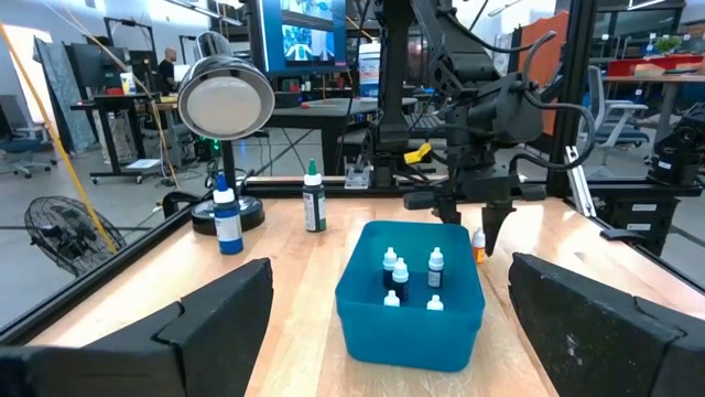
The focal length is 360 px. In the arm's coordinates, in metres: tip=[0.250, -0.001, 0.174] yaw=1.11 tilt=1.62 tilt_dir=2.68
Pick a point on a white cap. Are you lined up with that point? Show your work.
White cap: pixel (390, 293)
Where the gripper would land if it went straight down: below the picture
Gap right in the picture: about 0.023 m
Gap up in the picture: about 0.245 m
Picture right, in the arm's axes = (cos(yaw), sin(yaw)) = (cos(1.11), sin(1.11)) = (0.445, 0.896)
Picture up, in the arm's axes = (-sin(yaw), cos(yaw)) = (-0.896, 0.445)
Move = gap right * picture right + gap up * picture up = 0.023 * (0.445, 0.896) + 0.245 * (-0.896, 0.445) = (-0.209, 0.130) m
Goal = tip + move = (0.250, -0.001) + (-0.209, 0.130) = (0.041, 0.129) m
Distance to move = sqrt((-0.209)^2 + 0.130^2) = 0.246 m
Lined up (within 0.02 m)? 0.246 >= 0.02, so no
